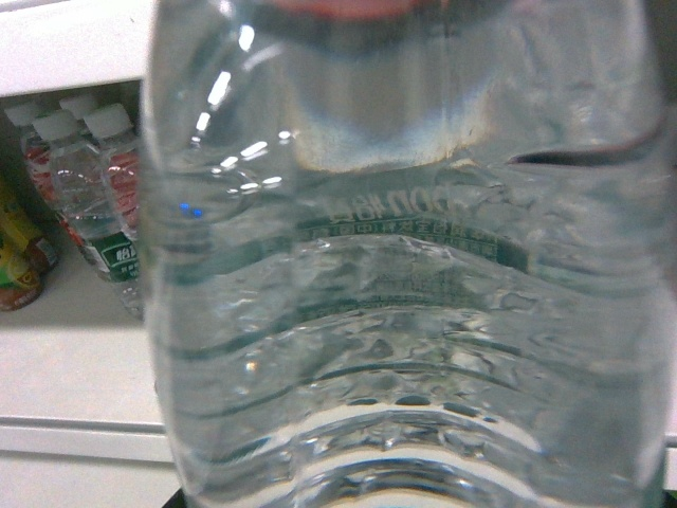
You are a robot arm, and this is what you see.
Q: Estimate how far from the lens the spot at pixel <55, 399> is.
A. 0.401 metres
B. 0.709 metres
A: A
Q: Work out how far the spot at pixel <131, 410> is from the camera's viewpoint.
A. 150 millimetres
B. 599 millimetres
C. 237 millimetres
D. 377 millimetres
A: D
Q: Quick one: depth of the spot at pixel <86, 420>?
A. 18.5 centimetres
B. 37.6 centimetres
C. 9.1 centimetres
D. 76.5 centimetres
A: B
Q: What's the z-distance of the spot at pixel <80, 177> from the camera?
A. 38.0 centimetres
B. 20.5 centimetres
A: A
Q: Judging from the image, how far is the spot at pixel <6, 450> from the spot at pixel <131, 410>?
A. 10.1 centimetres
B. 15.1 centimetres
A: B
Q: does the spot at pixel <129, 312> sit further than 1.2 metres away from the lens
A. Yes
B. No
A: B
